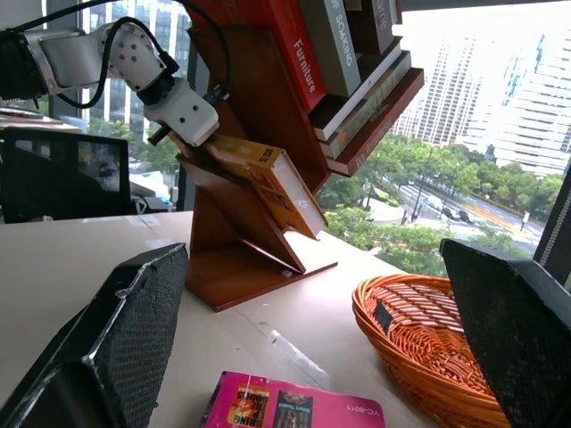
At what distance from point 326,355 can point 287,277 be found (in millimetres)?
162

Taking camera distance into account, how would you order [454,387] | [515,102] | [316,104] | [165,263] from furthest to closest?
1. [515,102]
2. [316,104]
3. [454,387]
4. [165,263]

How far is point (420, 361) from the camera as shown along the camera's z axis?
1.219 ft

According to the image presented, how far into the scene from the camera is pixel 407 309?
0.44m

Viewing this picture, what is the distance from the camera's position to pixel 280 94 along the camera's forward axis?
17.67 inches

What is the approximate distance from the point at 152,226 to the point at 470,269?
666 millimetres

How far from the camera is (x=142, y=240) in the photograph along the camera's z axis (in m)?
0.62

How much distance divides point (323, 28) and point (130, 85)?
0.22 meters

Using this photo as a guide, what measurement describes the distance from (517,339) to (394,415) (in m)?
0.31

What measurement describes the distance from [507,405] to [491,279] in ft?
0.08

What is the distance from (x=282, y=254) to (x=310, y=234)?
0.12 m

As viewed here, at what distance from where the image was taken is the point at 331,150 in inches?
18.75

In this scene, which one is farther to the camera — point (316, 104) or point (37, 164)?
point (37, 164)

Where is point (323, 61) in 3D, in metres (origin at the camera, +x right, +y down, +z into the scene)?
(0.051, -0.185, 0.424)

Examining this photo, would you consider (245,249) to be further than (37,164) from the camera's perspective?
No

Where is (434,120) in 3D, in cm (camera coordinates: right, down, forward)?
(42.0, -25.4, 95.8)

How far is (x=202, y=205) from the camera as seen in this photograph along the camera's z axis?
566mm

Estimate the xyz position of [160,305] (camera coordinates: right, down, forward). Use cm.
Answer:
(-2.8, 2.1, 8.1)

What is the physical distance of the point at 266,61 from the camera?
0.42m

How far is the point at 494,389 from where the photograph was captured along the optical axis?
0.08 m

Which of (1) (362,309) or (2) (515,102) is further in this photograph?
(2) (515,102)

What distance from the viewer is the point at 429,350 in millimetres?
390

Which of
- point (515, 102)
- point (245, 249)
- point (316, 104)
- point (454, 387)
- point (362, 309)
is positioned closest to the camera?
point (454, 387)
